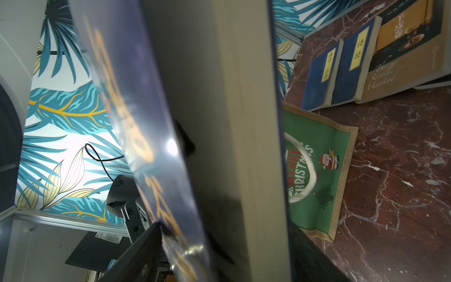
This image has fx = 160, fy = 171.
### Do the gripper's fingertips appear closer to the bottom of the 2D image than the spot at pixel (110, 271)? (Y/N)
N

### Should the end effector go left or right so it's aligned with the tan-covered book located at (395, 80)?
right

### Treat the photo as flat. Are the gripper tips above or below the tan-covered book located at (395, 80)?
below

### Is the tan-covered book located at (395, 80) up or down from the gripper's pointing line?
up

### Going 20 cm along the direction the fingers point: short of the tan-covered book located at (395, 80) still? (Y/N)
Y

